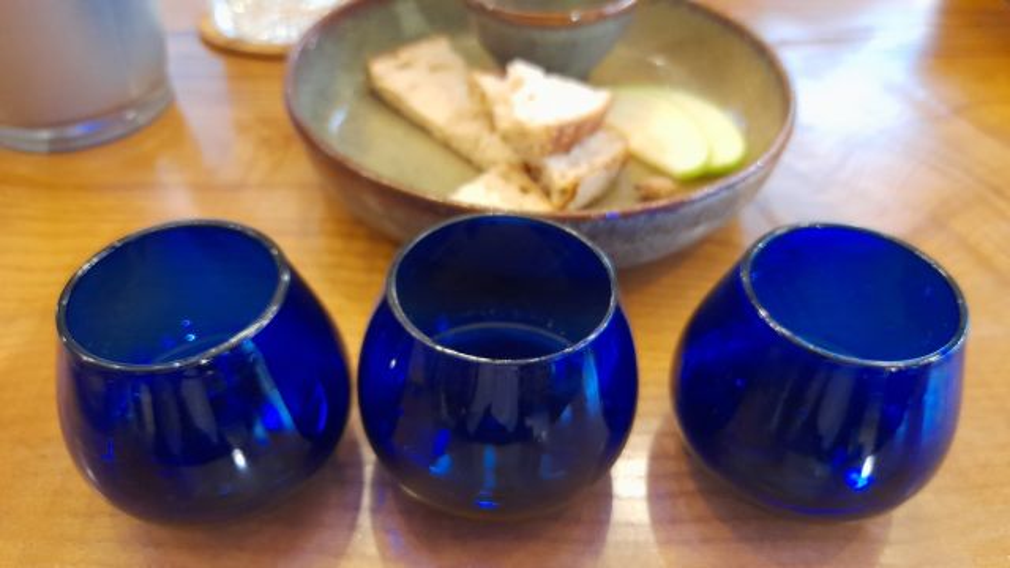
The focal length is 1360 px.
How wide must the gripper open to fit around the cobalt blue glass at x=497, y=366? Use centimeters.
7.1cm
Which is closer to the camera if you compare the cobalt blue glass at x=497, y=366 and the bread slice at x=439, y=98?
the cobalt blue glass
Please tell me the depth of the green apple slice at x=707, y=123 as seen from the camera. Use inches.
20.0in
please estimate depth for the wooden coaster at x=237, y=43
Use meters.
0.546m
